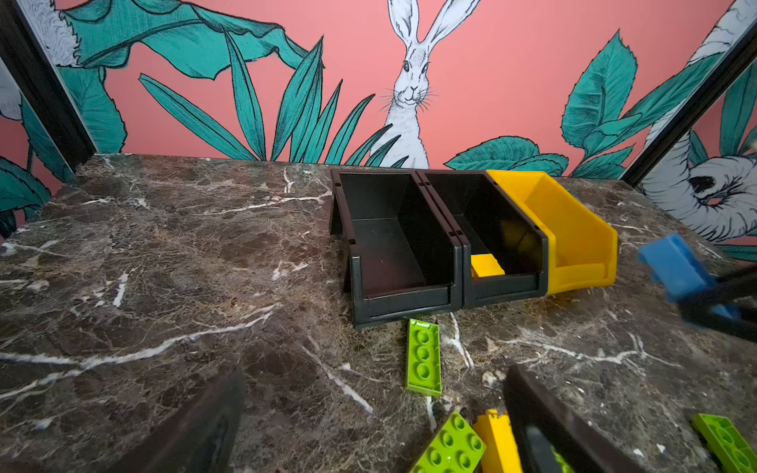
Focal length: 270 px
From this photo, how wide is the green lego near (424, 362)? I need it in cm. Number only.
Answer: 3.4
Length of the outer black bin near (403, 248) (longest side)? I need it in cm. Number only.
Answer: 17.9
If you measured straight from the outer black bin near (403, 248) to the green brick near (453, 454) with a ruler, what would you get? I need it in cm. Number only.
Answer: 21.8
